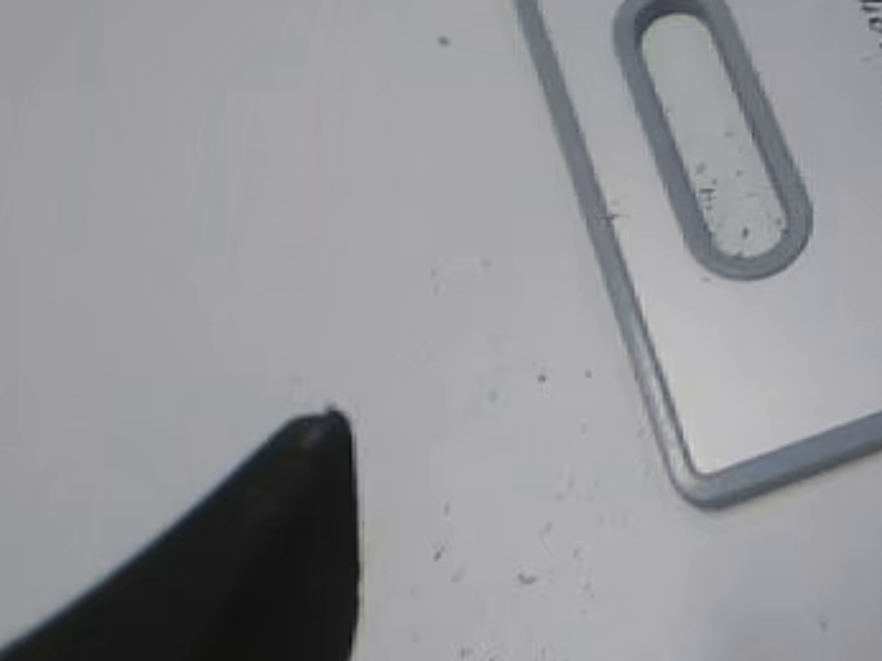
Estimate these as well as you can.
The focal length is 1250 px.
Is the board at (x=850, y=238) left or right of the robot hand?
Pretty sure it's right.
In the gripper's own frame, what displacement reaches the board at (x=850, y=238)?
It's 0.071 m right, 0.077 m down and 0.247 m forward.
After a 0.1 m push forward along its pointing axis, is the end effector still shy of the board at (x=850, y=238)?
Yes
